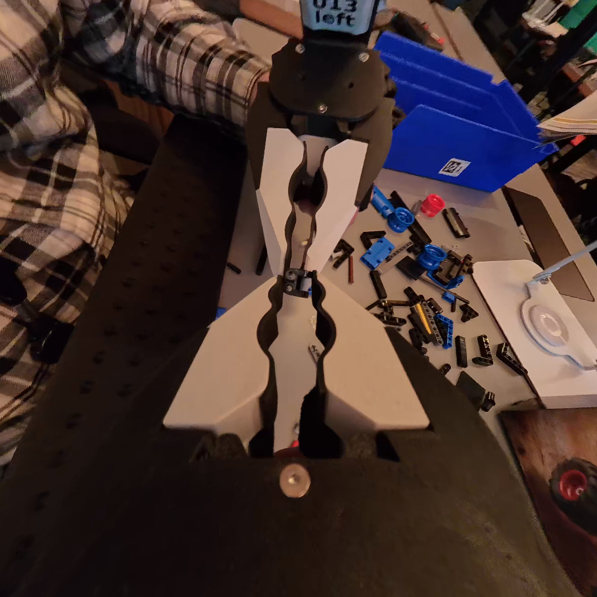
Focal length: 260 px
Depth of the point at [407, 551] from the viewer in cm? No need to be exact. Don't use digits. four centimetres
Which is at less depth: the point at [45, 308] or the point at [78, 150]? the point at [45, 308]
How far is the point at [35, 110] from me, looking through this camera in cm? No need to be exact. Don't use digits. eighteen centimetres
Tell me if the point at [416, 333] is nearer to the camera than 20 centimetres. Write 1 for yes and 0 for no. 0
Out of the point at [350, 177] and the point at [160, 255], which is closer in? the point at [350, 177]
